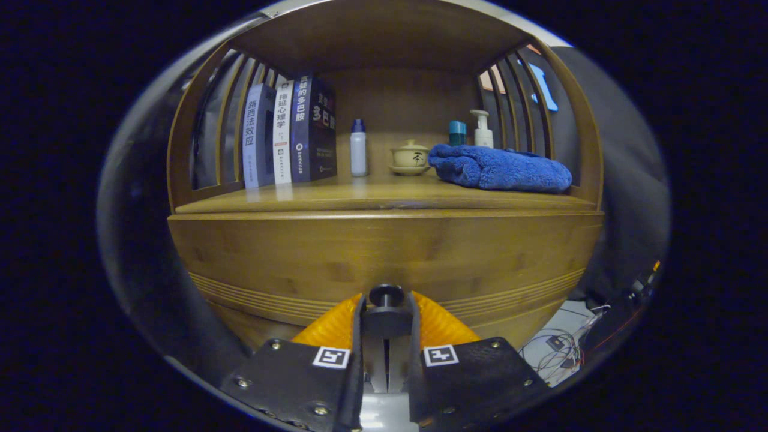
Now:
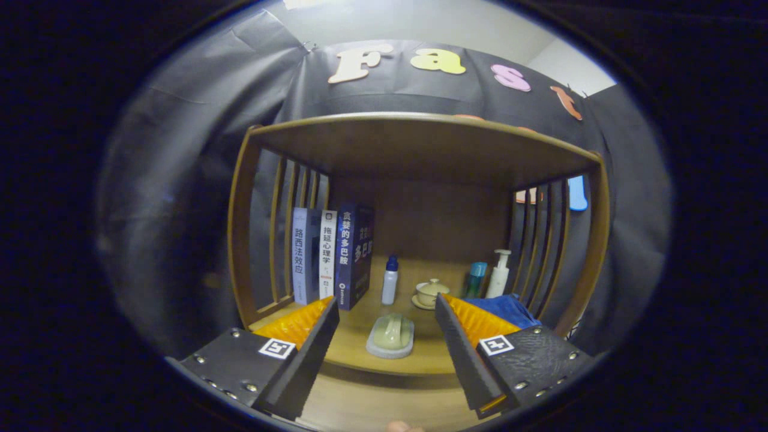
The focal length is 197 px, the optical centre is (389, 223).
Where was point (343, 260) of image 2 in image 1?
[299, 117]
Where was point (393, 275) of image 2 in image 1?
[361, 135]
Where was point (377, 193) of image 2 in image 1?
[335, 80]
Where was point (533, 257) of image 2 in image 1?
[514, 109]
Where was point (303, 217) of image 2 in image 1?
[258, 90]
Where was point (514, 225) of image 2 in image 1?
[485, 97]
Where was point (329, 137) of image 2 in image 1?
[296, 21]
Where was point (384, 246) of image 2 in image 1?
[348, 125]
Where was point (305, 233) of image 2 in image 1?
[258, 103]
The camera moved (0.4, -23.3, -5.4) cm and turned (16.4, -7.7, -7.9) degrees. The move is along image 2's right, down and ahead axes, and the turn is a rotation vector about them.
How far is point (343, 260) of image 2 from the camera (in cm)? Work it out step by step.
Match in image 1: (299, 117)
Lens distortion: too large to triangulate
Depth ~ 40.1 cm
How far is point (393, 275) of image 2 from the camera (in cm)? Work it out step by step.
Match in image 1: (361, 135)
Lens distortion: too large to triangulate
Depth ~ 45.5 cm
